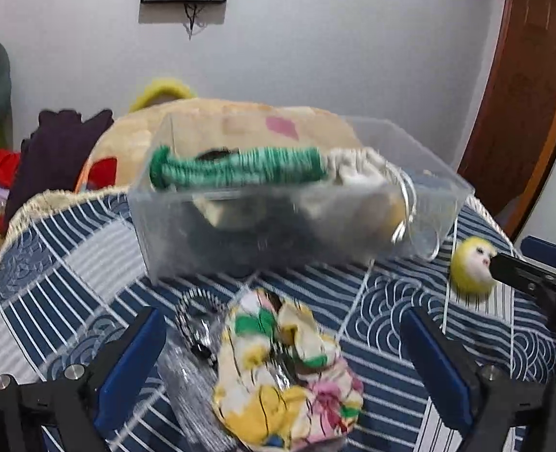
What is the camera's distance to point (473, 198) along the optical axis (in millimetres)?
342

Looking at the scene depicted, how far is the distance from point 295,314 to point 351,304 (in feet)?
0.226

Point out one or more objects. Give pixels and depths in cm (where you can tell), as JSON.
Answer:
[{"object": "clear plastic box", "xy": [167, 248]}, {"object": "blue patterned bedspread", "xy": [56, 302], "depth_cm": 17.6}, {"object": "wooden door", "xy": [535, 59]}, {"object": "white drawstring pouch", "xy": [361, 166], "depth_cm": 20.3}]

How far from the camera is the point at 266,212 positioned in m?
0.184

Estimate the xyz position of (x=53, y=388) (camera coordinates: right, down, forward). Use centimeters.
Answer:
(-6.0, 4.3, 5.3)

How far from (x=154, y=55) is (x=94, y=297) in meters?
1.396

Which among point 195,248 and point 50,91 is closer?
point 195,248

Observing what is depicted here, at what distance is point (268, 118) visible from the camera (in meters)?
0.307

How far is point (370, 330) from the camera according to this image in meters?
0.187

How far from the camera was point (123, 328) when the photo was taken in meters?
0.170

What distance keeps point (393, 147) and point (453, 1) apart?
78.08 inches

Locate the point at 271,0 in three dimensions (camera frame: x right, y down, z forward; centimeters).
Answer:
(-3.6, -110.3, 115.6)

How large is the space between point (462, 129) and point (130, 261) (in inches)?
98.22

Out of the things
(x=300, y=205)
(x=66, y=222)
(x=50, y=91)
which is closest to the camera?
(x=300, y=205)

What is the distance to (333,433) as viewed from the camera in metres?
0.103

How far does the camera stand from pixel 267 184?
0.172 m

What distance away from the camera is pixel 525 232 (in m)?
1.035

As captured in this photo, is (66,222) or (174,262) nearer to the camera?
(174,262)
